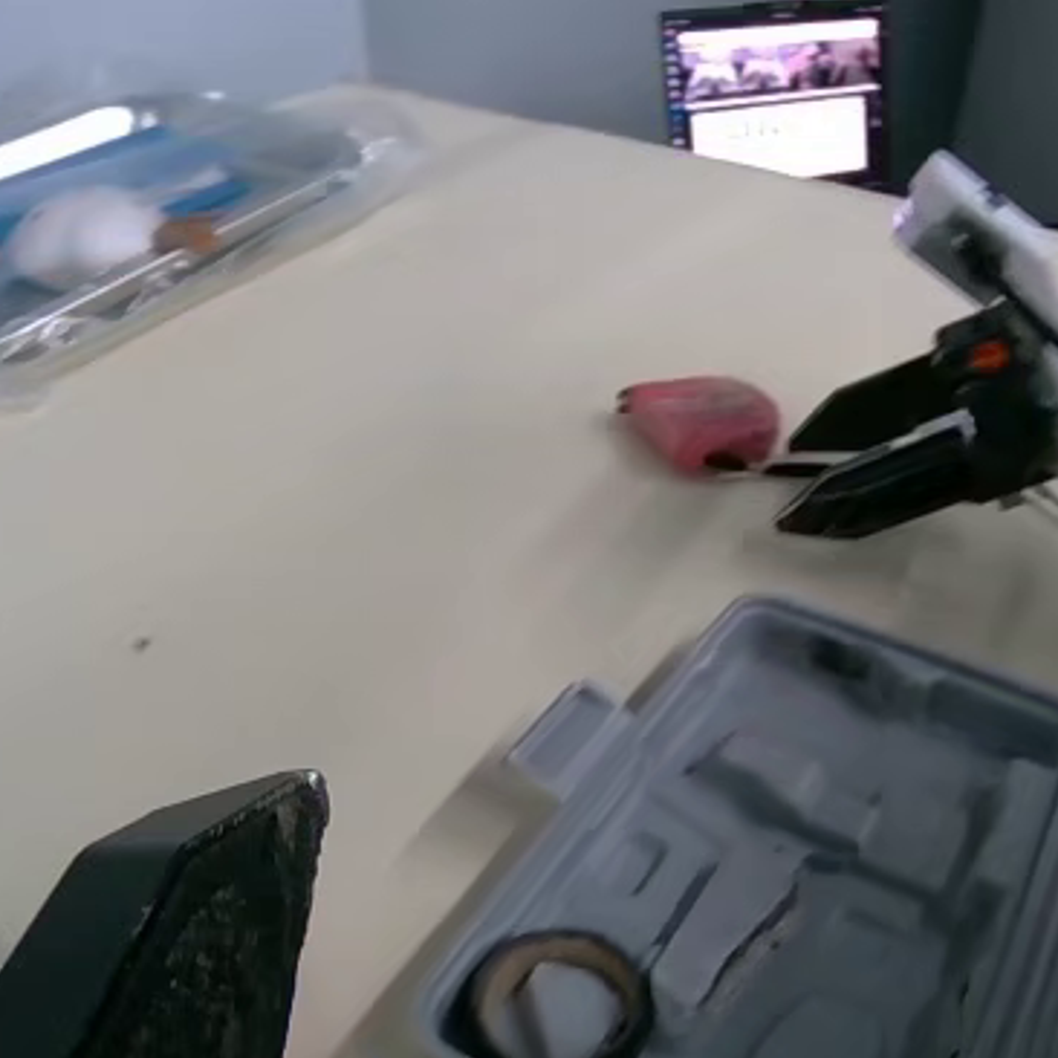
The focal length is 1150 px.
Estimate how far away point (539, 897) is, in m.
0.285
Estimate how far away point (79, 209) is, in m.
0.543
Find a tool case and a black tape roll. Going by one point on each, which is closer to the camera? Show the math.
Tool case: pixel (831, 836), depth ≈ 30.7 cm
Black tape roll: pixel (498, 978), depth ≈ 26.6 cm
Compare the depths: 26.6 < 30.7
Closer to the camera: black tape roll
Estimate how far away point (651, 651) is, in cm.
37.5
